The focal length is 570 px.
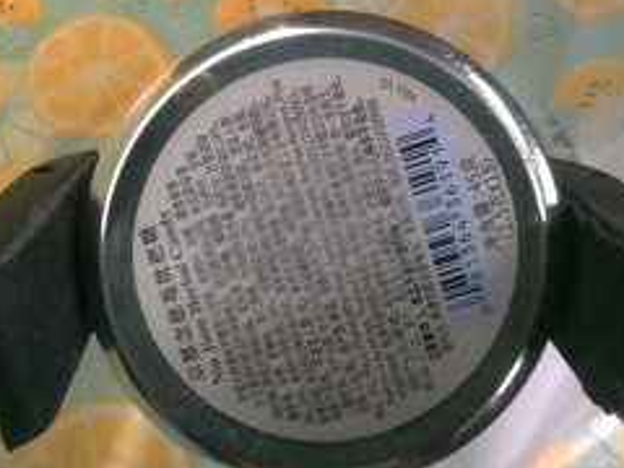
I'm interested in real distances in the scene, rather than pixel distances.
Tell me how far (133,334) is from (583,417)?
156mm

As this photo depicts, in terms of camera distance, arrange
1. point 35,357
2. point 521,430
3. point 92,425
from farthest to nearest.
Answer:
point 521,430
point 92,425
point 35,357

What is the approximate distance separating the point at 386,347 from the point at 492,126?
0.03 meters

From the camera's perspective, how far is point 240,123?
0.239ft

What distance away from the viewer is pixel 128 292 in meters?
0.07

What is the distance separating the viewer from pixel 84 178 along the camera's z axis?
0.08 m

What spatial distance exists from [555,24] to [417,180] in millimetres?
156

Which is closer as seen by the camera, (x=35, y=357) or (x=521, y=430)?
(x=35, y=357)

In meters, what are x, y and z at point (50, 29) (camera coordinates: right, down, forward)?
(-0.094, -0.073, 0.196)

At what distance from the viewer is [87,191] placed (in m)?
0.08

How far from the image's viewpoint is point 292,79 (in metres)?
0.07

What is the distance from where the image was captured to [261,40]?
2.87 inches

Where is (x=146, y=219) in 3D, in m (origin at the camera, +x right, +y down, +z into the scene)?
(-0.022, -0.002, 0.073)

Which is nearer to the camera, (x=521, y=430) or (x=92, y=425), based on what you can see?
(x=92, y=425)

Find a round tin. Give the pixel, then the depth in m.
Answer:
(321,248), 0.076 m

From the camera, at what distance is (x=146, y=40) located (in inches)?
7.94

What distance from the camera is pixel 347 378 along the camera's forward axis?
0.08m
